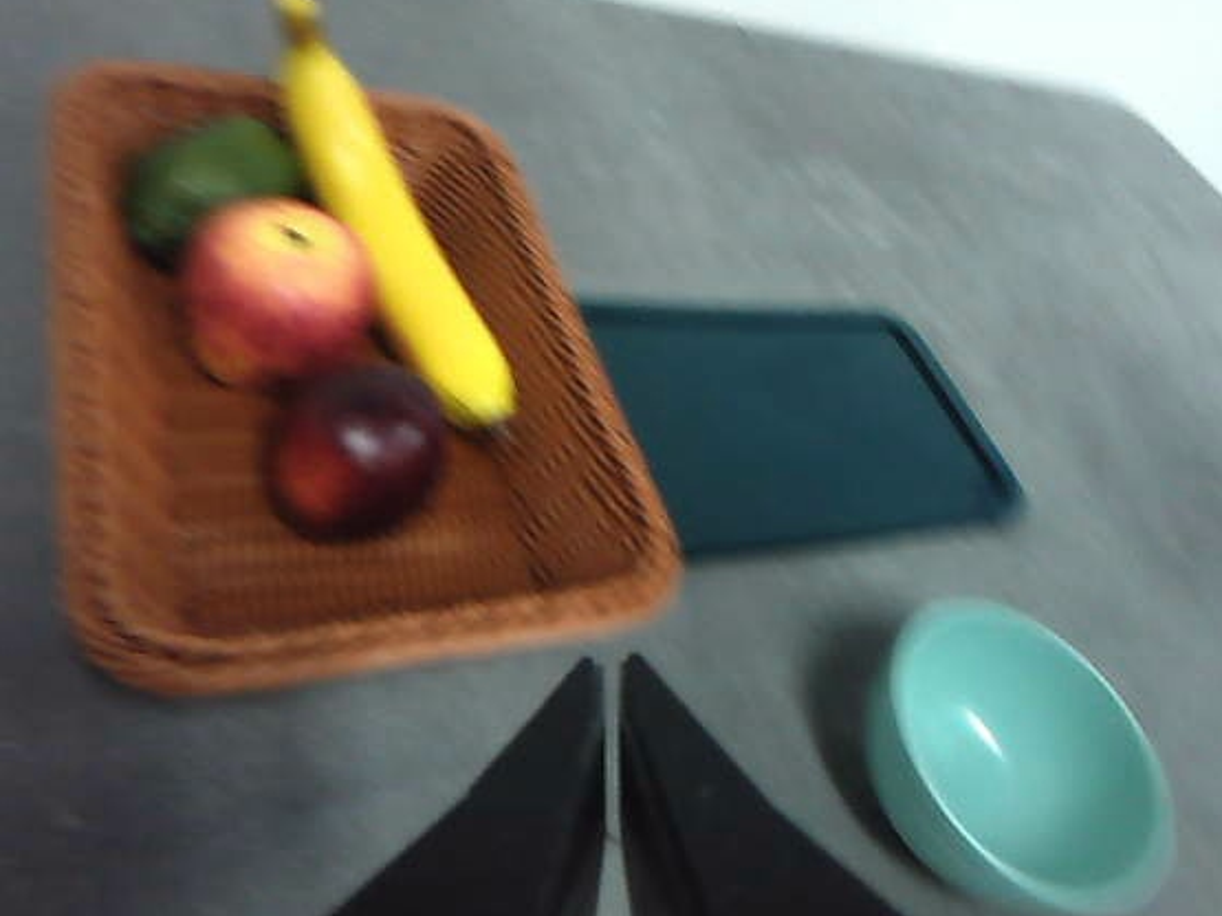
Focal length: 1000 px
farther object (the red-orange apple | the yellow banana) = the yellow banana
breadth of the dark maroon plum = 6.8cm
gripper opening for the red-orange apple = 6.7cm
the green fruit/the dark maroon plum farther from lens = the green fruit
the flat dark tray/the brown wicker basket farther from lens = the flat dark tray
